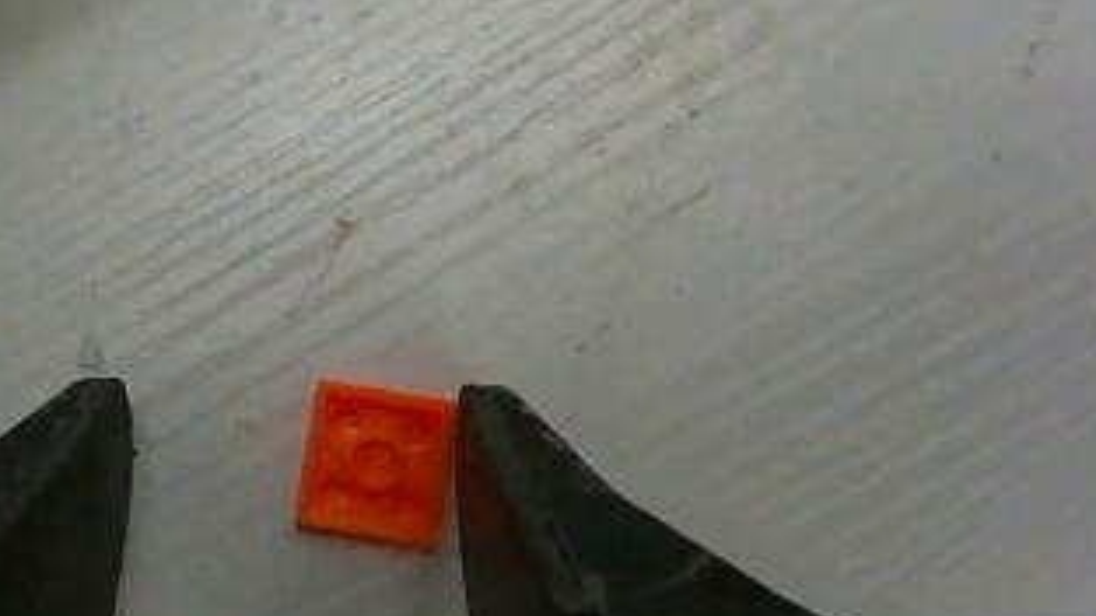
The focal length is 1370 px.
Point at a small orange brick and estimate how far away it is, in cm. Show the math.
Location: (376, 463)
Edge pixels: (365, 537), (390, 388)
Size in pixels = sqrt((390 - 365)**2 + (537 - 388)**2) = 151 px
Actual size ~ 1.6 cm
Distance from the camera = focal length * actual size / size in pixels = 1370 * 1.6 / 151 = 14.5 cm
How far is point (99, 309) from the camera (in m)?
0.157
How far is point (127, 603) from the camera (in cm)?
15.0
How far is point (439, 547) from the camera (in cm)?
15.2
